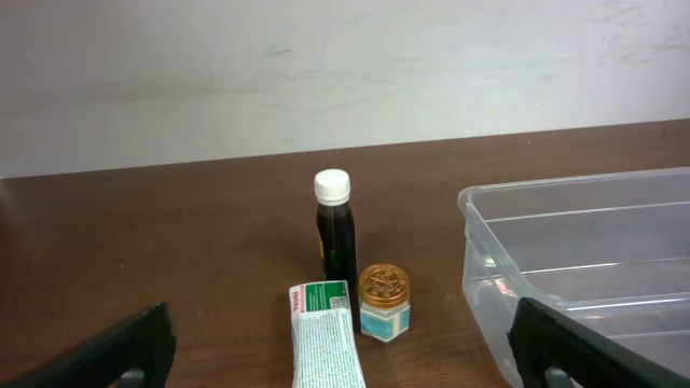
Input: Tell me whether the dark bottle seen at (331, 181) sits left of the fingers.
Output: Yes
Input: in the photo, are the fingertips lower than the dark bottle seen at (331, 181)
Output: Yes
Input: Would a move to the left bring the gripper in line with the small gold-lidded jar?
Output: No
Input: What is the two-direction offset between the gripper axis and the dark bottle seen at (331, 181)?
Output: Left by 1.1 cm and down by 4.4 cm
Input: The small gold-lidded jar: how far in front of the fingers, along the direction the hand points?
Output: About 14.3 cm
